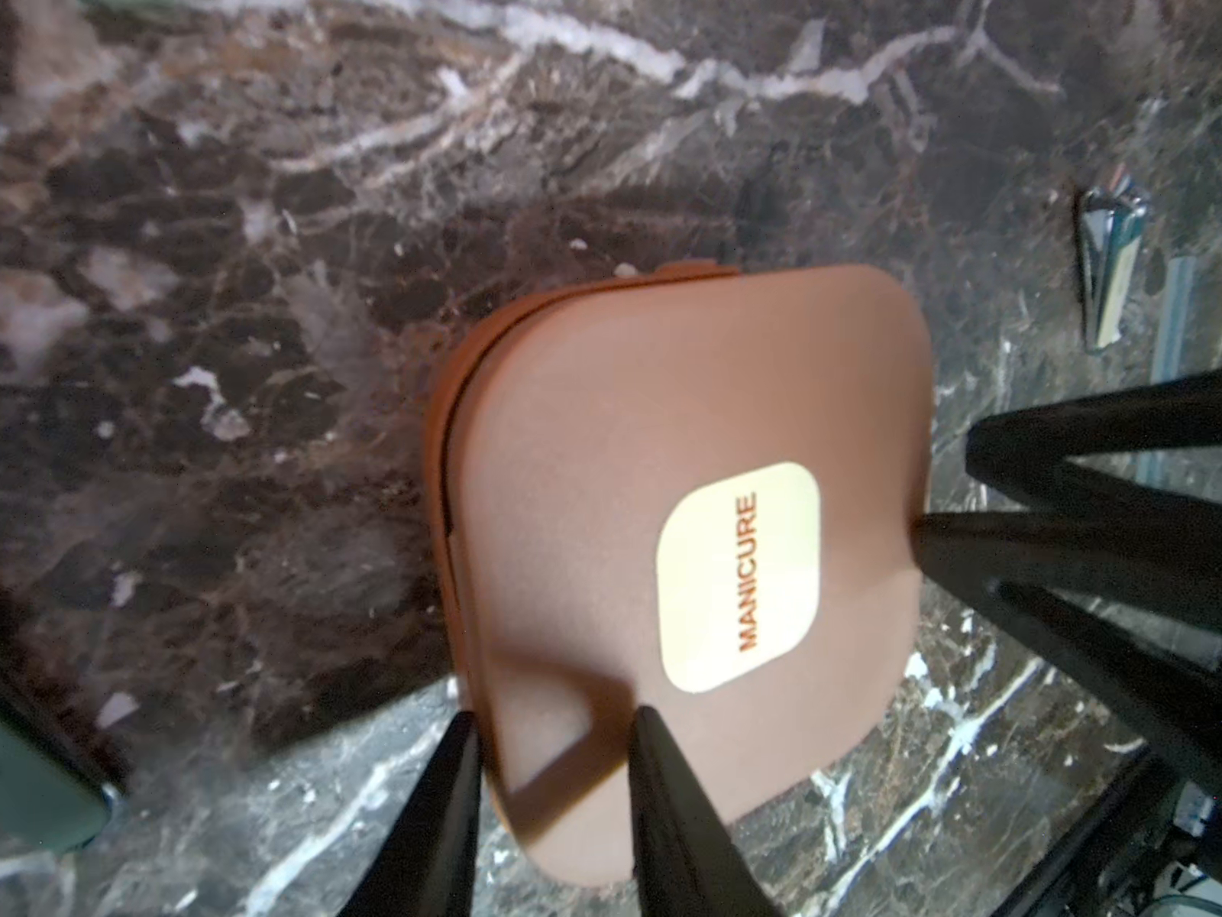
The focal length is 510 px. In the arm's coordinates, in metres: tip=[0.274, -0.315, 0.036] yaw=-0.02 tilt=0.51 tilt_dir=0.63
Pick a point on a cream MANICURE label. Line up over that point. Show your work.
Cream MANICURE label: pixel (741, 533)
Going straight down, the gripper lands at: (552, 736)
Gap right in the picture ≈ 0.036 m
Gap up in the picture ≈ 0.034 m
Picture right, in the arm's axes = (cos(yaw), sin(yaw)) = (cos(-0.02), sin(-0.02)) = (1.000, -0.020)
Picture up, in the arm's axes = (-sin(yaw), cos(yaw)) = (0.020, 1.000)
Move = gap right · picture right + gap up · picture up = 0.036 · (1.000, -0.020) + 0.034 · (0.020, 1.000) = (0.037, 0.033) m
Goal = tip + move = (0.274, -0.315) + (0.037, 0.033) = (0.311, -0.282) m
Length of the move = √(0.037² + 0.033²) = 0.050 m
Already lined up (within 0.02 m)? 0.050 ≥ 0.02, so no
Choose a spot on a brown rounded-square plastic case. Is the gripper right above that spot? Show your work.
Brown rounded-square plastic case: pixel (619, 393)
Going straight down, the gripper lands at: (552, 736)
Gap right in the picture ≈ 0.009 m
Gap up in the picture ≈ 0.060 m
Picture right, in the arm's axes = (cos(yaw), sin(yaw)) = (cos(-0.02), sin(-0.02)) = (1.000, -0.020)
Picture up, in the arm's axes = (-sin(yaw), cos(yaw)) = (0.020, 1.000)
Move = gap right · picture right + gap up · picture up = 0.009 · (1.000, -0.020) + 0.060 · (0.020, 1.000) = (0.010, 0.060) m
Goal = tip + move = (0.274, -0.315) + (0.010, 0.060) = (0.284, -0.255) m
Length of the move = √(0.010² + 0.060²) = 0.061 m
Lined up (within 0.02 m)? 0.061 ≥ 0.02, so no
